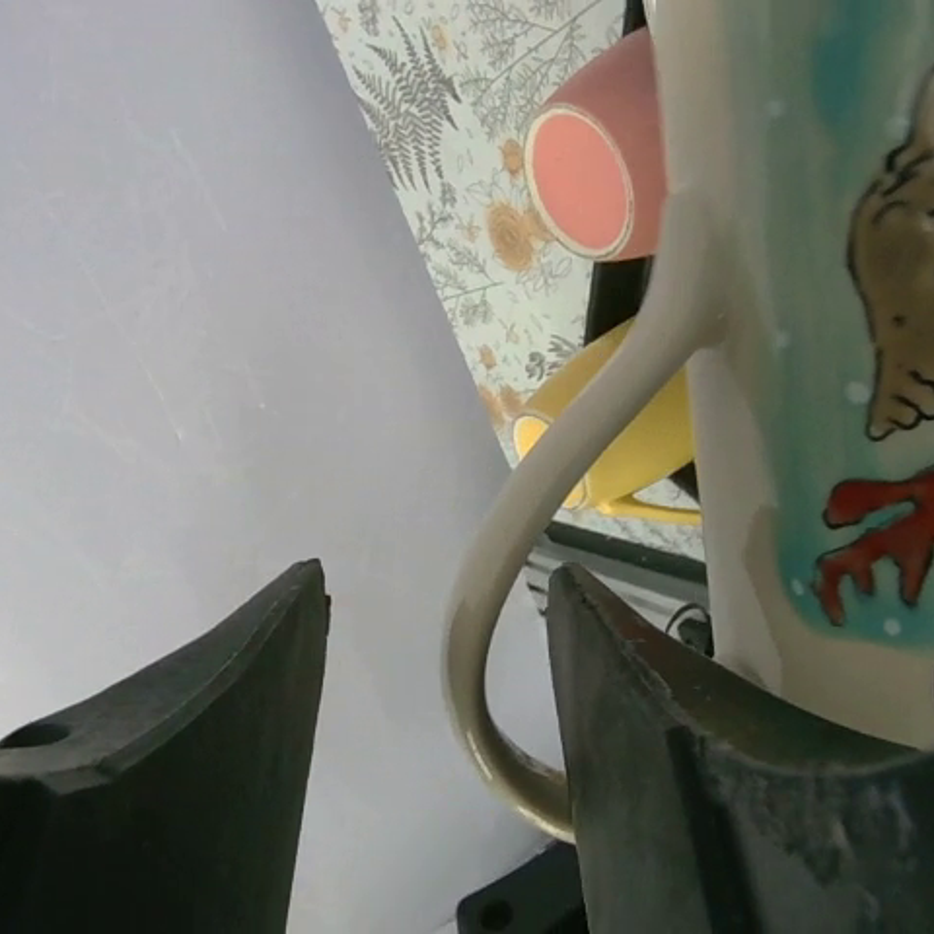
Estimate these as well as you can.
Query: what sideways move puts the gripper in line with the yellow mug (cm)? Roughly is fine.
Result: right 10 cm
Query: How much more must the gripper move forward for its fingers to be level with the yellow mug (cm)? Roughly is fine.
Result: 19 cm
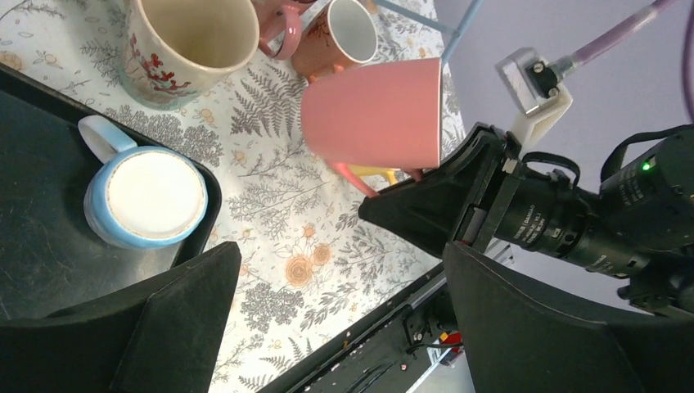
Query: what sideways move puts the gripper in line with the black tray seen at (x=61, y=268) (cm)? Roughly is fine.
Result: left 25 cm
Query: How much more must the gripper move forward for its fingers to be level with the black tray (cm)? Roughly is fine.
Result: 7 cm
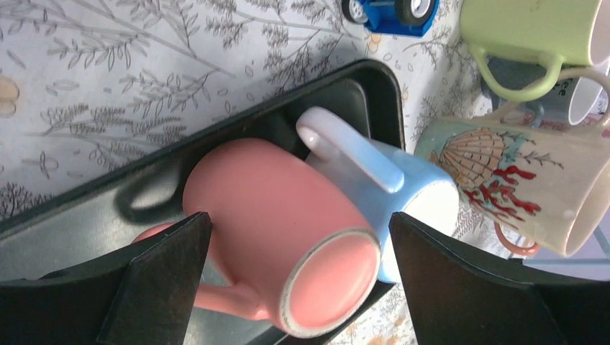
Query: what sideways move puts the gripper in line with the mug handle seen at (x=549, y=60) (cm)? Roughly is fine.
Result: right 18 cm
Query: How much more must the gripper move forward for its fingers to be level with the mug handle seen at (x=549, y=60) (cm)? Roughly is fine.
Result: 13 cm
